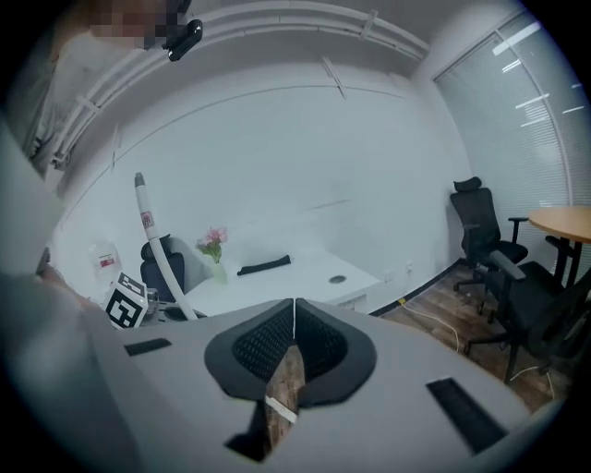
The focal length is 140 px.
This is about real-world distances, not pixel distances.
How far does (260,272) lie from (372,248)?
0.87 metres

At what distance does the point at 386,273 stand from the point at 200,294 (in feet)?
4.53

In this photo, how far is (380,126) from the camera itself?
0.98 meters

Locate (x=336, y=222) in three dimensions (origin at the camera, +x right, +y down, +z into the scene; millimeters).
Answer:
(296, -90, 996)

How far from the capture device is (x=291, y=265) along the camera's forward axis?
2.729 ft

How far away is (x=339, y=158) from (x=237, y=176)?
761 millimetres

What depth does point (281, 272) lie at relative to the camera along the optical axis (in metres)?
0.76

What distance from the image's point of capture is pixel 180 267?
762mm

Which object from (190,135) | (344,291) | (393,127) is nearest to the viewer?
(344,291)

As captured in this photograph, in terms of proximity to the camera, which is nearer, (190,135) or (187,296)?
(187,296)

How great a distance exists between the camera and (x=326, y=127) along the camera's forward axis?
0.94 meters

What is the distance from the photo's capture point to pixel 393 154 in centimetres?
101.1

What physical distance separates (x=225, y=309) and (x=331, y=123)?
1.39 metres

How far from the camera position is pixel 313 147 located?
3.080 feet

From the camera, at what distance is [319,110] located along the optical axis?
3.008 feet

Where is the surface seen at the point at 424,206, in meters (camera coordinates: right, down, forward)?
(1.265, -0.277, 1.083)

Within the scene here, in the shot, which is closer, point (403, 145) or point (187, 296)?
point (187, 296)
